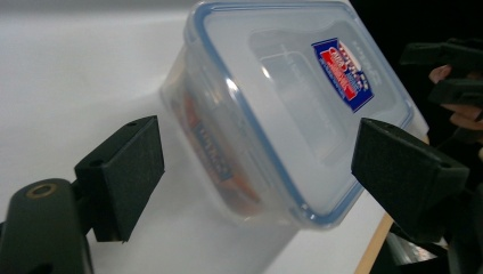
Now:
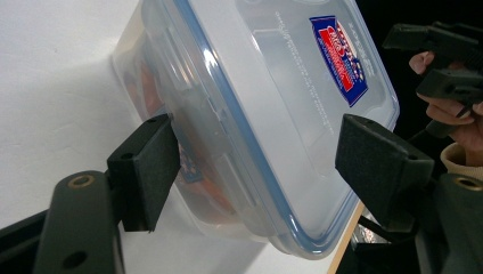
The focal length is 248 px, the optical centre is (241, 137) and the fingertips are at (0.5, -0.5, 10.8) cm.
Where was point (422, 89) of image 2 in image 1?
[433, 96]
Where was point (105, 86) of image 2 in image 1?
[157, 111]
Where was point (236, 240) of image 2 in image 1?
[265, 232]
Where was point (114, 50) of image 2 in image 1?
[163, 84]
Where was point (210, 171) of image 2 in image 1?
[237, 167]
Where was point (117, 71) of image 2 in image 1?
[166, 99]
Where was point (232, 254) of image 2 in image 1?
[263, 243]
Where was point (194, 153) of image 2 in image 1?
[225, 155]
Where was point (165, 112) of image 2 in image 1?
[202, 126]
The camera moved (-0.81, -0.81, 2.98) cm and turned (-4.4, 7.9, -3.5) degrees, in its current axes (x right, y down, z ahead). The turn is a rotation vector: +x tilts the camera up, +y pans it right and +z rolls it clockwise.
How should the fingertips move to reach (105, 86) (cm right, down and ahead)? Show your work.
Same point in image 1: (157, 111)
Lens distortion: small
With the camera's turn undone = (157, 111) rotated by (4.4, -7.9, 3.5) degrees = (118, 83)
Disparity in x = 118 - 105 = 13 px
Pixels from centre = 118 - 241 = -123 px
Depth = (focal length * move right - pixels from centre * move ahead) / disparity = (248 * (-0.81) - (-123) * 2.98) / 13 = (-200.88 - (-366.54)) / 13 = 165.66 / 13 = 12.7 cm
Right of the camera = (x - centre x) * depth / focal length = (105 - 241) * 12.7 / 248 = -7.0 cm
Down from the camera = (y - centre y) * depth / focal length = (86 - 137) * 12.7 / 248 = -2.6 cm
Offset = (right, down, depth) - fingertips = (-7.0, -2.6, 12.7) - (0.5, -0.5, 10.8) = (-7.5, -2.1, 1.9) cm
Between the fingers? no
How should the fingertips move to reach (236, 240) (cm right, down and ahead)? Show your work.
Same point in image 1: (265, 232)
Lens distortion: small
With the camera's turn undone = (265, 232) rotated by (4.4, -7.9, 3.5) degrees = (225, 211)
Disparity in y = 211 - 240 = -29 px
Pixels from centre = 211 - 137 = 74 px
Depth = (focal length * move down - pixels from centre * move ahead) / disparity = (248 * (-0.81) - 74 * 2.98) / (-29) = (-200.88 - 220.52) / (-29) = -421.4 / (-29) = 14.5 cm
Right of the camera = (x - centre x) * depth / focal length = (236 - 241) * 14.5 / 248 = -0.3 cm
Down from the camera = (y - centre y) * depth / focal length = (240 - 137) * 14.5 / 248 = 6.0 cm
Offset = (right, down, depth) - fingertips = (-0.3, 6.0, 14.5) - (0.5, -0.5, 10.8) = (-0.8, 6.5, 3.7) cm
Between the fingers? no
